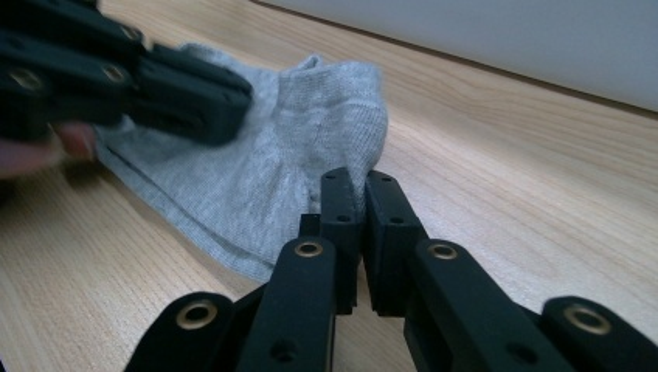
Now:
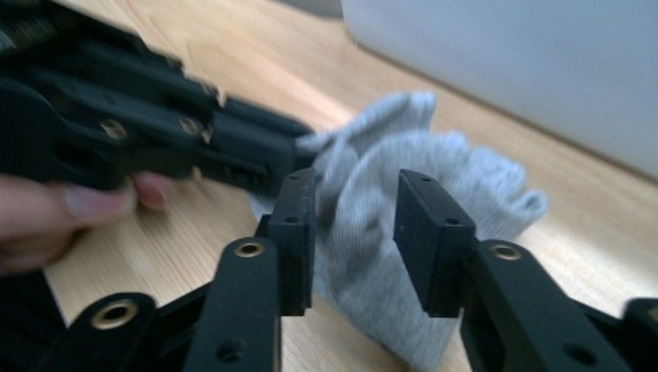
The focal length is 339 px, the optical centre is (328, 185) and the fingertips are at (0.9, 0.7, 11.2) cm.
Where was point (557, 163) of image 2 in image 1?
[411, 66]
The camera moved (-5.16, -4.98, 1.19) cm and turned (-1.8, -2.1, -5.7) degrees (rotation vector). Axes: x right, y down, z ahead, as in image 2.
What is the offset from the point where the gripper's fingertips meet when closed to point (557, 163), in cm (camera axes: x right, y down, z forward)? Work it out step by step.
Match in image 1: (411, 66)
Lens distortion: small
With the camera's turn undone = (411, 66) rotated by (1.8, 2.1, 5.7) degrees = (438, 62)
Parallax in x = 438 − 557 = -119 px
Pixels from centre = 438 − 328 = 110 px
Depth = (focal length × move right − pixels from centre × move ahead) ÷ parallax = (339 × (-5.16) − 110 × 1.19) ÷ (-119) = (-1749.24 − 130.9) ÷ (-119) = -1880.14 ÷ (-119) = 15.8 cm
Right of the camera = (x − centre x) × depth ÷ focal length = (557 − 328) × 15.8 ÷ 339 = 10.7 cm
Down from the camera = (y − centre y) × depth ÷ focal length = (163 − 185) × 15.8 ÷ 339 = -1.0 cm
From the fingertips = (right, down, depth) − fingertips = (10.7, -1.0, 15.8) − (0.9, 0.7, 11.2) = (9.8, -1.7, 4.6) cm
Between the fingers? no
